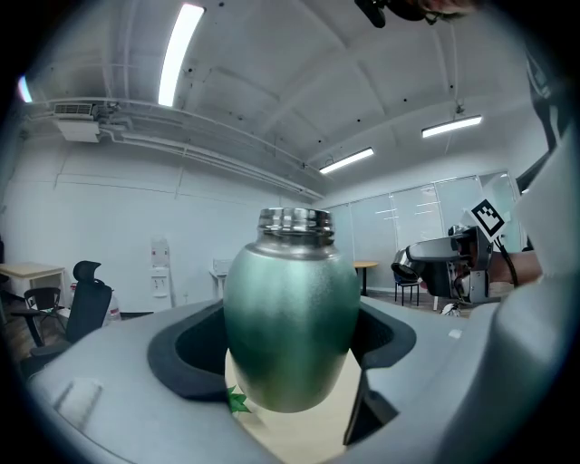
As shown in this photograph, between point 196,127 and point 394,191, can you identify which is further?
point 394,191

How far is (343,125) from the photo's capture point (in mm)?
2464

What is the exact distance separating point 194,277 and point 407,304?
3.925 metres

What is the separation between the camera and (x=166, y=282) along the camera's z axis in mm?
1534

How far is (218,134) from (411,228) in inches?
179.18

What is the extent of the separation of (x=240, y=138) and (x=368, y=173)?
3.294 metres

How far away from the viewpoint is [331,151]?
3233mm

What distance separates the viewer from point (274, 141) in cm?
295.4

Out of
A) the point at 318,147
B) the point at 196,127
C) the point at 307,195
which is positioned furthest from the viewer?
the point at 307,195

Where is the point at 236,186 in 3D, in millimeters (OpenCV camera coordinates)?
(-1156, -983, 2811)

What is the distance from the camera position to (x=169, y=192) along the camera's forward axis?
1.859 metres

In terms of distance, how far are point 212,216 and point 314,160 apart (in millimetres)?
2995

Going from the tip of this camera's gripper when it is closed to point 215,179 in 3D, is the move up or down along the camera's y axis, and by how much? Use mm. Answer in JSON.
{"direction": "up", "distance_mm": 1092}

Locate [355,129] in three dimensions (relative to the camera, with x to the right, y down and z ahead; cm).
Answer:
(142.0, -220.1, 238.0)

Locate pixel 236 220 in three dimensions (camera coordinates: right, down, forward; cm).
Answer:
(-109.9, -21.5, 273.9)

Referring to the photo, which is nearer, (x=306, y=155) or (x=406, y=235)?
(x=406, y=235)

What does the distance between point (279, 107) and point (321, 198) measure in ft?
9.216

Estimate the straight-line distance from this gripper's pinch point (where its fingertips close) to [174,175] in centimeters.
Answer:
295.4

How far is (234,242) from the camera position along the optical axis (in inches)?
104.37

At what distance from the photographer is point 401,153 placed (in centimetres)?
259.4

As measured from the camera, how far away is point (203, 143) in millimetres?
2180

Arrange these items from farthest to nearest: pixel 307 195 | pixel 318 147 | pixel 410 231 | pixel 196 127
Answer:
pixel 307 195 > pixel 318 147 > pixel 410 231 > pixel 196 127

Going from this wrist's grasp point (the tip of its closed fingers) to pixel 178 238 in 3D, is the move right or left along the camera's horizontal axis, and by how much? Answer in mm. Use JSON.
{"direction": "left", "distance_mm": 1886}

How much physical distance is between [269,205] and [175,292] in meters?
2.702

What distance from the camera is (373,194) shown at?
3154mm

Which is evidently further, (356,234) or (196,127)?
(356,234)

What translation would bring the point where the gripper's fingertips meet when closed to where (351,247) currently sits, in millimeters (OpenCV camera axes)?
(1657, 406, 3404)
